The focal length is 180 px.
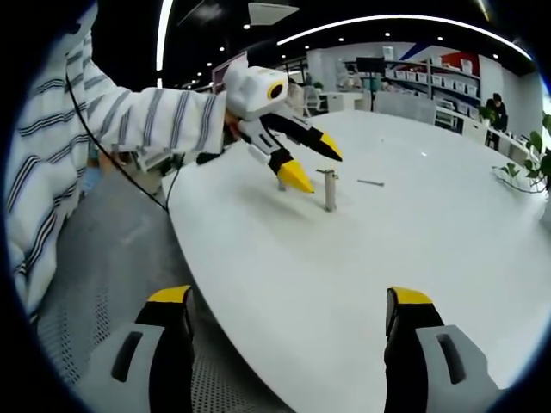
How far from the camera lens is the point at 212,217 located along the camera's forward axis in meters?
0.299

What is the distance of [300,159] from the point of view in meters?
0.432

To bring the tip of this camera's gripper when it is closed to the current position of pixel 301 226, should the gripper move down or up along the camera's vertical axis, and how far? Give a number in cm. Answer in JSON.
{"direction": "up", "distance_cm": 3.9}

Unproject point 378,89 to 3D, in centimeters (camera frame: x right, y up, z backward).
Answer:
(204.3, 261.3, -295.2)

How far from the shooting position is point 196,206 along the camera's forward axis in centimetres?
34.0

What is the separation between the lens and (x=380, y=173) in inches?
12.91

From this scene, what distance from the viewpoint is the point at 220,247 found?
9.39 inches

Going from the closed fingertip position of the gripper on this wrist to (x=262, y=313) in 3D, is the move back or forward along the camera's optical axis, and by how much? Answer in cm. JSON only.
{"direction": "forward", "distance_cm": 3.2}

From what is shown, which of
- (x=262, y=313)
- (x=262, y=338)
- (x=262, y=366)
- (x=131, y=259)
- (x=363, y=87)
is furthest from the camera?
(x=363, y=87)

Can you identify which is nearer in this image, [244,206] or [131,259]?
[131,259]

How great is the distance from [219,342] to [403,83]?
18.315 ft

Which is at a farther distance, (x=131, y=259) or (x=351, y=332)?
(x=131, y=259)

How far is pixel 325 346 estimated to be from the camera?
4.79 inches

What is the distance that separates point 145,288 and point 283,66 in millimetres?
6169

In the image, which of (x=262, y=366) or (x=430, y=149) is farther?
(x=430, y=149)

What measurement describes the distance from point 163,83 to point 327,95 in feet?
14.575

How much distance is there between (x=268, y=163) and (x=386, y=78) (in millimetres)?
5509

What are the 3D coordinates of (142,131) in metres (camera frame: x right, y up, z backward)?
(-0.220, 0.122, -0.199)

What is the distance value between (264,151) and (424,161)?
406 mm

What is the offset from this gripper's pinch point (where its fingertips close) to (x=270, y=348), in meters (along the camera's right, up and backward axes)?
(-0.016, -0.061, -0.001)

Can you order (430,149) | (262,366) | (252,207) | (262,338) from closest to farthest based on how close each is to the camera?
1. (262,366)
2. (262,338)
3. (252,207)
4. (430,149)

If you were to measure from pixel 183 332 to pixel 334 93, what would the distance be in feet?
12.436

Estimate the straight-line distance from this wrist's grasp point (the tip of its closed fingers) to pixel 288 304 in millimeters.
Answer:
47

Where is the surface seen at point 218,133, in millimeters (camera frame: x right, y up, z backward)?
(-102, 117, -250)

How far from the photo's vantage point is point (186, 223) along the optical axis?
0.298 meters

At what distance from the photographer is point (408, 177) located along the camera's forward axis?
11.91 inches

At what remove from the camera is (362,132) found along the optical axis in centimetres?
57.2
